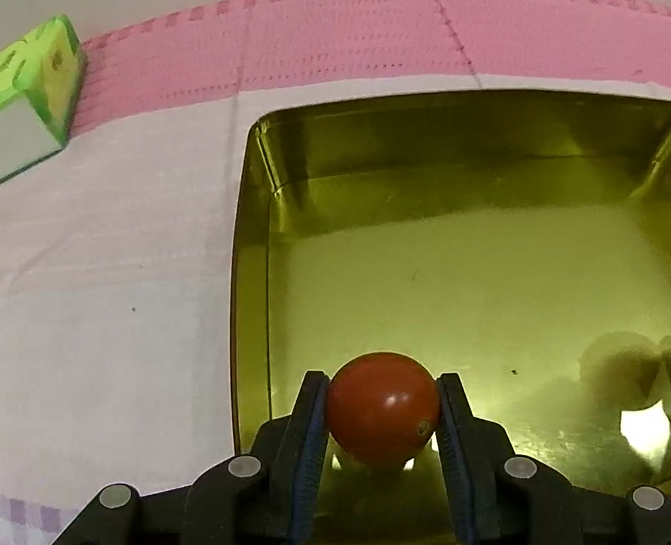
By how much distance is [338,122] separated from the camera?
0.612 ft

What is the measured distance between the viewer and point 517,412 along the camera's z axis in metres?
0.15

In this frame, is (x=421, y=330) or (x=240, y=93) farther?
(x=240, y=93)

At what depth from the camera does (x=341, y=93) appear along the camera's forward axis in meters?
0.26

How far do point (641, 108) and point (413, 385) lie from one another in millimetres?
194

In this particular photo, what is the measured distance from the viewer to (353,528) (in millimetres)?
141

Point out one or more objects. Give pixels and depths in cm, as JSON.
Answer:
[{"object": "cloth-covered table", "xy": [48, 288], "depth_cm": 20.9}, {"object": "red tomato", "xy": [381, 406], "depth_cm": 9.8}]

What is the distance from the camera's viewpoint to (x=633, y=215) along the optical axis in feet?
0.63

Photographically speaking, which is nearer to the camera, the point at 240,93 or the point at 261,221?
the point at 261,221

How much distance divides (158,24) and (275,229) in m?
0.29

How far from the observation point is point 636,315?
166 millimetres

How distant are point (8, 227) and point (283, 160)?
21.0cm

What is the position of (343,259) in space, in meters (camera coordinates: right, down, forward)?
(0.004, -0.006, 0.196)

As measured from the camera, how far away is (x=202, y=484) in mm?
73

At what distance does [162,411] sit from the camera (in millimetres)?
171

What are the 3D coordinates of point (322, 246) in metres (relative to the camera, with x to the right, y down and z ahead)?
(-0.006, -0.012, 0.201)

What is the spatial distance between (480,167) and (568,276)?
0.241ft
